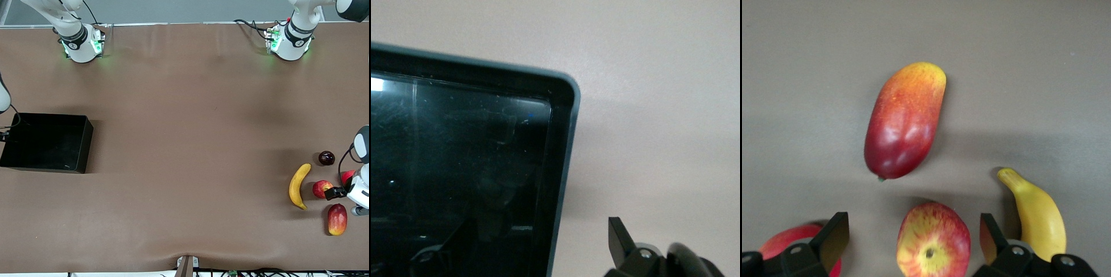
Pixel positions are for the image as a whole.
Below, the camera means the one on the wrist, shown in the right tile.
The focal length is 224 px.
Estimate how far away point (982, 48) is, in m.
0.25
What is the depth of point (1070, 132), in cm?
24.5
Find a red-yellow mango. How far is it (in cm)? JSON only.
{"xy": [904, 121], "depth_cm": 19.7}
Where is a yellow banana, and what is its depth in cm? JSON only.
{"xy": [1036, 216], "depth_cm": 21.4}
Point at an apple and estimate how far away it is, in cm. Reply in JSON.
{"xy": [933, 239], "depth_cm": 18.8}
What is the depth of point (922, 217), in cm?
19.9
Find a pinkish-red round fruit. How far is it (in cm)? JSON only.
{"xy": [785, 237], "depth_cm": 21.1}
